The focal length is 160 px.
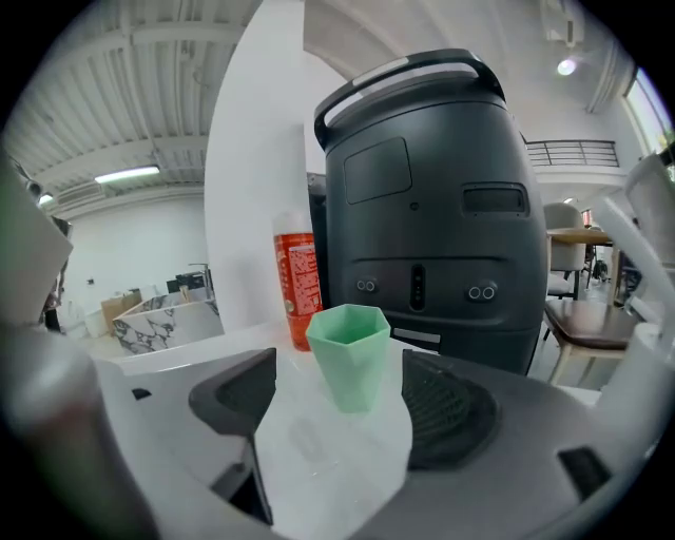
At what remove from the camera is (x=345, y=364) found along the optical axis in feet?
0.321

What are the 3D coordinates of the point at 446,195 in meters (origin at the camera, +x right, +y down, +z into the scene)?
(0.191, -0.134, 0.231)

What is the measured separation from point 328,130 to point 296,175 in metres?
0.175

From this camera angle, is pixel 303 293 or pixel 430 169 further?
pixel 430 169

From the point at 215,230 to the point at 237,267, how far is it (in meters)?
0.085

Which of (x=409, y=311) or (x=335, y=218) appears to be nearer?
(x=409, y=311)

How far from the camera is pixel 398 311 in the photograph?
31.9 centimetres

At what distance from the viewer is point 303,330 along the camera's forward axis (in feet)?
0.719

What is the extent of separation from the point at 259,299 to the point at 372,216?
300mm

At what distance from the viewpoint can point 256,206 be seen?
11.95 inches

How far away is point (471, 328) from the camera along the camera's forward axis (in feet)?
0.753

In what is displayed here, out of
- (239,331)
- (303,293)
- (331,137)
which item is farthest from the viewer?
(331,137)

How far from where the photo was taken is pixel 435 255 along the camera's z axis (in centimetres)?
26.0

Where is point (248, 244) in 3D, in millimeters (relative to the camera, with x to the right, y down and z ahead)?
(-183, -58, 300)

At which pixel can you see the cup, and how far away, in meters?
(350, 353), 0.094 meters

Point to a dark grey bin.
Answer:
(422, 212)

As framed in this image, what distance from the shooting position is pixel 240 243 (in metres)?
0.291

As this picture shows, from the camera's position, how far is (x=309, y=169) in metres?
0.650

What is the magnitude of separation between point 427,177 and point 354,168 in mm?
169
